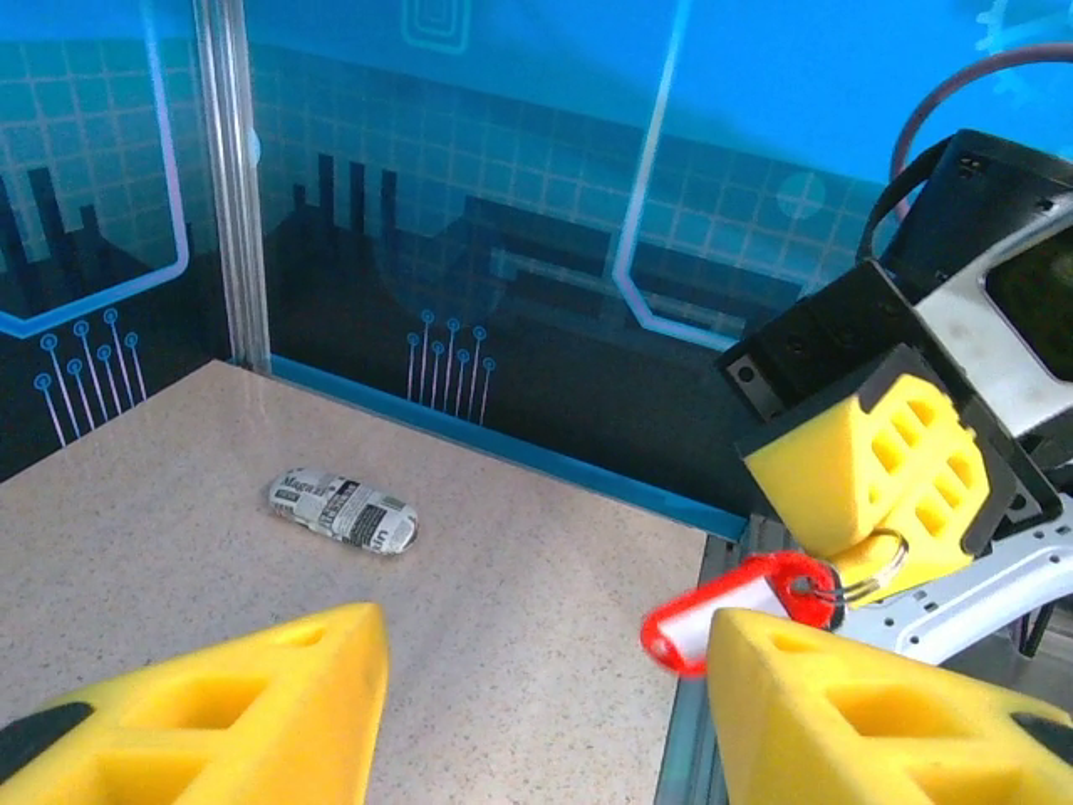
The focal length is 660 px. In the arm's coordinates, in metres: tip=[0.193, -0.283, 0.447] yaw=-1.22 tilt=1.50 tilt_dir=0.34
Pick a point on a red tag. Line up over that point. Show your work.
Red tag: at (684, 631)
Spot straight below the gripper: below the picture
Error right in the picture ≈ 0.041 m
Error up in the picture ≈ 0.043 m
Picture right, in the arm's axes = (cos(yaw), sin(yaw)) = (cos(-1.22), sin(-1.22)) = (0.344, -0.939)
Picture up, in the arm's axes = (-sin(yaw), cos(yaw)) = (0.939, 0.344)
Move = error right × picture right + error up × picture up = 0.041 × (0.344, -0.939) + 0.043 × (0.939, 0.344) = (0.054, -0.024) m
Target = tip + move = (0.193, -0.283) + (0.054, -0.024) = (0.247, -0.307) m
Length of the move = √(0.054² + (-0.024)²) = 0.059 m
Already lined up (within 0.02 m)? 0.059 ≥ 0.02, so no
